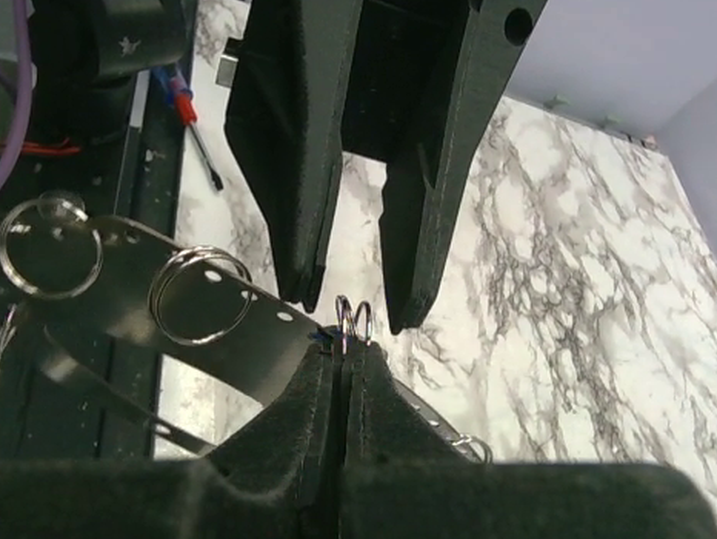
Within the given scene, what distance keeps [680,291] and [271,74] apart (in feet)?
2.29

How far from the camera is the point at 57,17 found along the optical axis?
1.182 ft

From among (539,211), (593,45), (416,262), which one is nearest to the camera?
(416,262)

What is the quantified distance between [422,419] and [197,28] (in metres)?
0.59

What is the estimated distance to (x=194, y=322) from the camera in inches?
6.24

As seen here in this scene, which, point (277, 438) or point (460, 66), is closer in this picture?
point (277, 438)

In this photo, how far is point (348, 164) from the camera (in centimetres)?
58.2

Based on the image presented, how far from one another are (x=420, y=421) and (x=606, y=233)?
69.4 cm

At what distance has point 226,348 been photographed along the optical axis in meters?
0.16

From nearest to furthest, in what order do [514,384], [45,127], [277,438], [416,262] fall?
1. [277,438]
2. [416,262]
3. [45,127]
4. [514,384]

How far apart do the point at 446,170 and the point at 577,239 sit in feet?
1.92

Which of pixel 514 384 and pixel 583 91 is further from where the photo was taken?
pixel 583 91

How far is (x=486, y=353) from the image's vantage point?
1.739ft

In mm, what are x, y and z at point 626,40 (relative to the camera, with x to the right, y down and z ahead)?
(361, -307, 798)

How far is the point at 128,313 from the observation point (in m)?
0.16

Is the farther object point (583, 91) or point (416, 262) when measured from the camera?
point (583, 91)

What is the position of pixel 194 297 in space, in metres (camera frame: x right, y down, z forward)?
(-0.042, 0.007, 0.157)

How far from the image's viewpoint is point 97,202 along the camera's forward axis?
0.44m

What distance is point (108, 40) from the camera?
0.36m

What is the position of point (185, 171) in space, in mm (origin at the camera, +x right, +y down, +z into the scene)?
(-140, -79, 493)

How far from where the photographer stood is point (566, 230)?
0.68 meters

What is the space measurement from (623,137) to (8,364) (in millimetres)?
859

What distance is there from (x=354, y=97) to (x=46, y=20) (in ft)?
0.89
